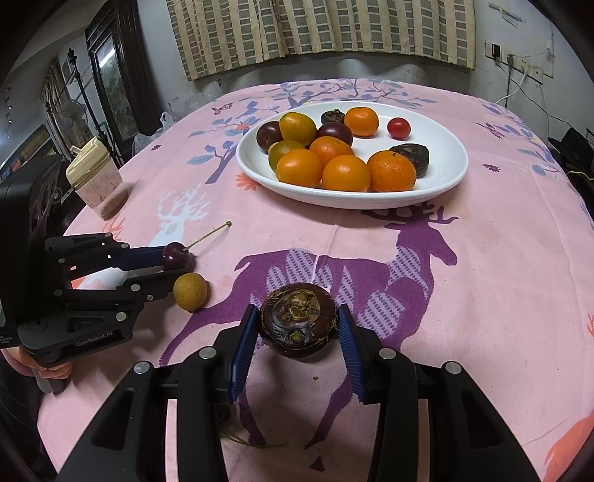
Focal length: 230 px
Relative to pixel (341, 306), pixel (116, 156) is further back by 131.1 centimetres.
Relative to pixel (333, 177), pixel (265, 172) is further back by 6.3 centimetres.
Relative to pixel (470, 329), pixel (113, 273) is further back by 8.2 centimetres.
